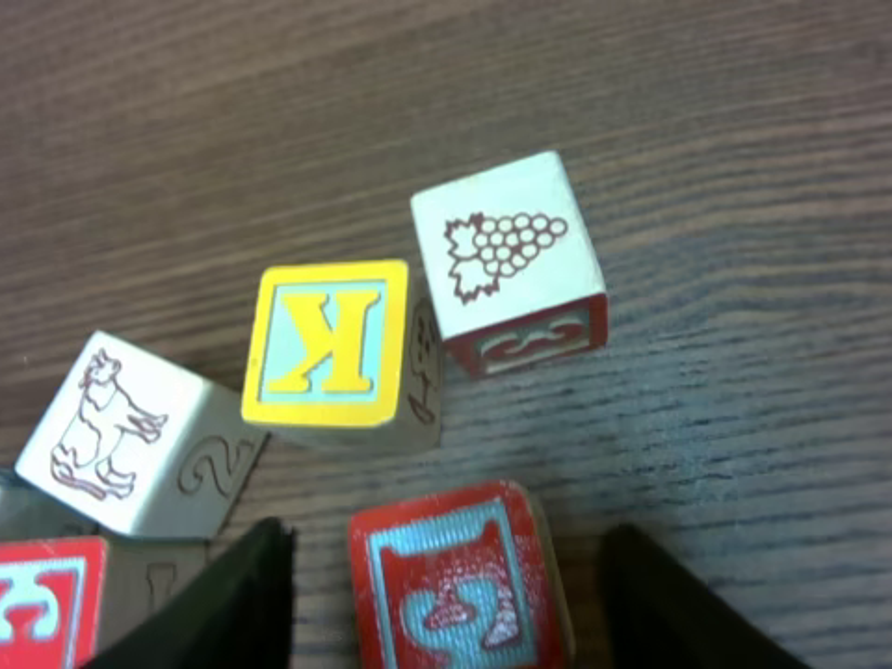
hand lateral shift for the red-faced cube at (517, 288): 0.9cm right
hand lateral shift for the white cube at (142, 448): 5.8cm left
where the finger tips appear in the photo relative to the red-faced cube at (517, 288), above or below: Below
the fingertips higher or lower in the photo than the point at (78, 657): Higher
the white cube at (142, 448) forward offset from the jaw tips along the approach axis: 1.8cm
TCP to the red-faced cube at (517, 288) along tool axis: 2.7cm
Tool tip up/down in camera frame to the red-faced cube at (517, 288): Up
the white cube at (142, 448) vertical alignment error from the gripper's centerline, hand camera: 0.7cm up
